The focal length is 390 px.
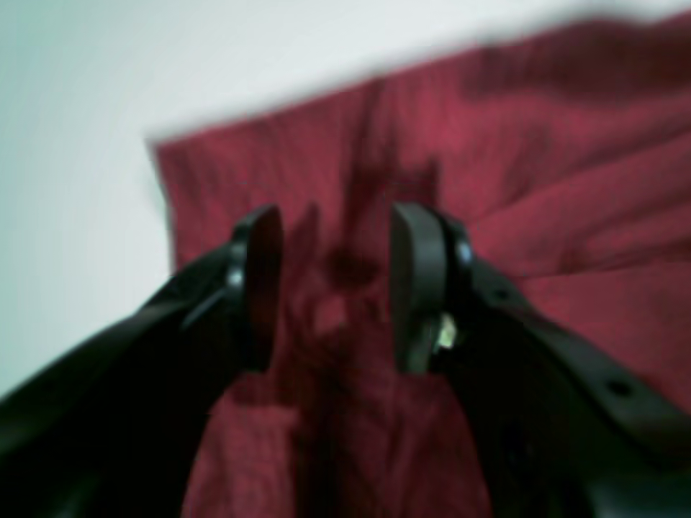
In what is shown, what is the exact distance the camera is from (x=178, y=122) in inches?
7.87

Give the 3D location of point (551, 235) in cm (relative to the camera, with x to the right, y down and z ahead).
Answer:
(7.4, -0.8, 14.1)

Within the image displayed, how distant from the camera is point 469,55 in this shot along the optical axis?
152 millimetres

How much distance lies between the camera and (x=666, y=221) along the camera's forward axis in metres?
0.129

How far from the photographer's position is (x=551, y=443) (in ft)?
0.204

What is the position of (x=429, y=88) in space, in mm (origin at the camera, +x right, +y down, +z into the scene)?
(33, -68, 157)

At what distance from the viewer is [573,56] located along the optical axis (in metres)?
0.141

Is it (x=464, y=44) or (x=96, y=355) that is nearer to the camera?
(x=96, y=355)

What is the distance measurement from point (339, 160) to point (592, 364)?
12.9 cm

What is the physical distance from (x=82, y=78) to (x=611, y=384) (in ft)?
0.935

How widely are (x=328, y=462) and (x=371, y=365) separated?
4.5cm

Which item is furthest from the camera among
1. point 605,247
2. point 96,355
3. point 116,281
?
point 116,281

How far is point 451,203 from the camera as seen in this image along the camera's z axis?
0.504ft

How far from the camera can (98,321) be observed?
0.207m

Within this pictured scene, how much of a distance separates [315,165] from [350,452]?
0.399ft

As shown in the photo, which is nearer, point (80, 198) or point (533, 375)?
point (533, 375)

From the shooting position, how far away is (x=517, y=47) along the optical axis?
0.147 meters

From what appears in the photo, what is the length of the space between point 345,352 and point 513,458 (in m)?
0.092

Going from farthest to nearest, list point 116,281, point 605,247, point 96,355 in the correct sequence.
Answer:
point 116,281 > point 605,247 > point 96,355

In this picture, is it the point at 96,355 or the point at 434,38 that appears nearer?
the point at 96,355

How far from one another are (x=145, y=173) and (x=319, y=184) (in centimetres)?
9.9

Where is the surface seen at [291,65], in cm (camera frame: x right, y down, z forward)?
(-2.5, -8.8, 17.9)

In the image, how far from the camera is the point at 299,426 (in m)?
0.167
